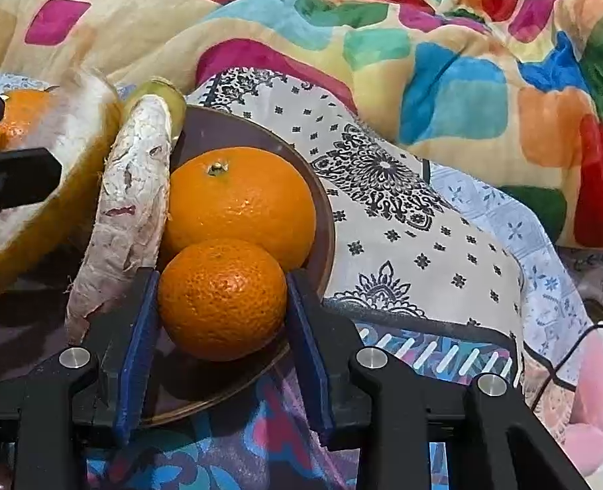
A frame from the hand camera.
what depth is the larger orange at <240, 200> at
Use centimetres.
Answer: Approx. 13.6 centimeters.
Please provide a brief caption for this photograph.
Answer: Robotic gripper grasping a citrus fruit
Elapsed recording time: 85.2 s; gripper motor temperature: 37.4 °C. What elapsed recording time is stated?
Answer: 85.2 s
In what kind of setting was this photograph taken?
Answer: The photograph appears to have been taken indoors, among colourful patterned fabrics.
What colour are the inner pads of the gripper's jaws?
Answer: The inner pads of the gripper's jaws are dark blue.
